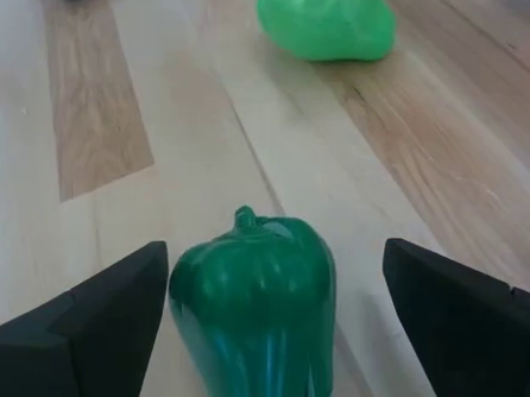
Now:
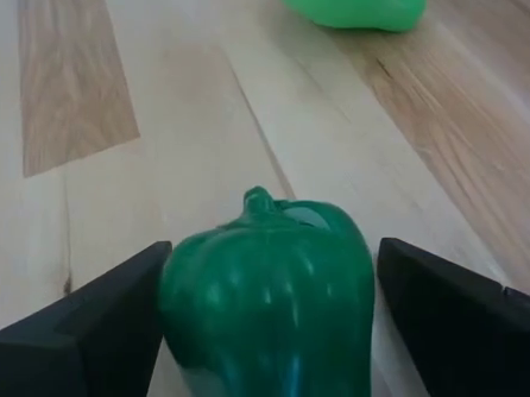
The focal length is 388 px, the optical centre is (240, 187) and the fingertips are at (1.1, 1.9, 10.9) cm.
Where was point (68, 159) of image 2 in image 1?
[96, 186]
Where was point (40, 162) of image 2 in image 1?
[73, 188]
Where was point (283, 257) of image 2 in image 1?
[259, 261]
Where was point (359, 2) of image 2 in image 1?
[334, 39]
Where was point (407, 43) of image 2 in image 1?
[380, 71]
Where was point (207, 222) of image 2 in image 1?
[208, 232]
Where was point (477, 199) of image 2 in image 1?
[435, 205]
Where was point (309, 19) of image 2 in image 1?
[293, 54]
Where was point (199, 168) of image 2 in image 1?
[202, 188]
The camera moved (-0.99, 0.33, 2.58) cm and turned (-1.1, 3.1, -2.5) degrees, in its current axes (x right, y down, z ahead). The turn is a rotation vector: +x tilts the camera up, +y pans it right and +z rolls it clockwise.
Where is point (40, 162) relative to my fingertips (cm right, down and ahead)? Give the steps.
In image 1: (73, 188)
Lens distortion: small
With the camera's turn undone = (73, 188) rotated by (1.1, -3.1, 2.5) degrees = (48, 173)
Parallax in y = 173 - 162 = 11 px
Pixels from centre = 173 - 187 = -14 px
Depth = (focal length * move down - pixels from centre * move ahead) / parallax = (388 * 0.33 - (-14) * 2.58) / 11 = (128.04 - (-36.12)) / 11 = 164.16 / 11 = 14.9 cm
Right of the camera = (x - centre x) * depth / focal length = (40 - 240) * 14.9 / 388 = -7.7 cm
Down from the camera = (y - centre y) * depth / focal length = (162 - 187) * 14.9 / 388 = -1.0 cm
Offset = (right, down, depth) - fingertips = (-7.7, -1.0, 14.9) - (1.1, 1.9, 10.9) = (-8.8, -2.9, 4.0) cm
Between the fingers? no
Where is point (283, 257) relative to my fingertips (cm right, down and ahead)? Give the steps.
In image 1: (259, 261)
Lens distortion: small
With the camera's turn undone = (259, 261) rotated by (1.1, -3.1, 2.5) degrees = (235, 254)
Parallax in x = 235 - 283 = -48 px
Pixels from centre = 235 - 240 = -5 px
Depth = (focal length * move right - pixels from centre * move ahead) / parallax = (388 * (-0.99) - (-5) * 2.58) / (-48) = (-384.12 - (-12.9)) / (-48) = -371.22 / (-48) = 7.7 cm
Right of the camera = (x - centre x) * depth / focal length = (283 - 240) * 7.7 / 388 = 0.9 cm
Down from the camera = (y - centre y) * depth / focal length = (257 - 187) * 7.7 / 388 = 1.4 cm
Offset = (right, down, depth) - fingertips = (0.9, 1.4, 7.7) - (1.1, 1.9, 10.9) = (-0.2, -0.5, -3.2) cm
Between the fingers? maybe
